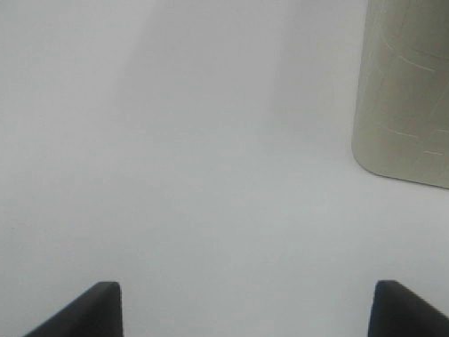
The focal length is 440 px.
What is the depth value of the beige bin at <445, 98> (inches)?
11.4 inches.
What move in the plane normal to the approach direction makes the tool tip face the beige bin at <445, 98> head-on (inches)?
5.3 inches to the right, 1.1 inches up.
